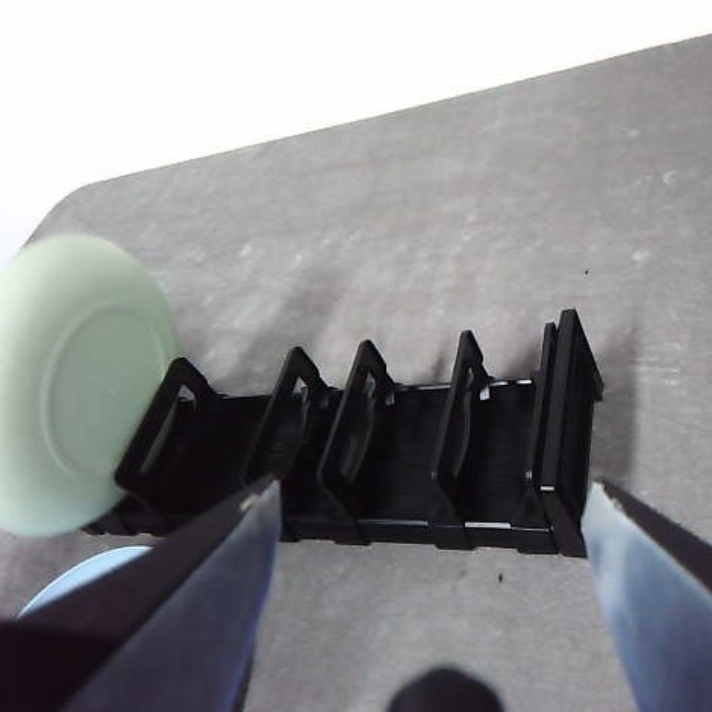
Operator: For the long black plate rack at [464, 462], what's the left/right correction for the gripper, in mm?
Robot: I'd say 19 millimeters to the right.
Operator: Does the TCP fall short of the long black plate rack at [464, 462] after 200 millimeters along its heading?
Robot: Yes
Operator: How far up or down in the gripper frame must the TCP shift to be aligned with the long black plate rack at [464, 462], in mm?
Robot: It's 139 millimeters down.
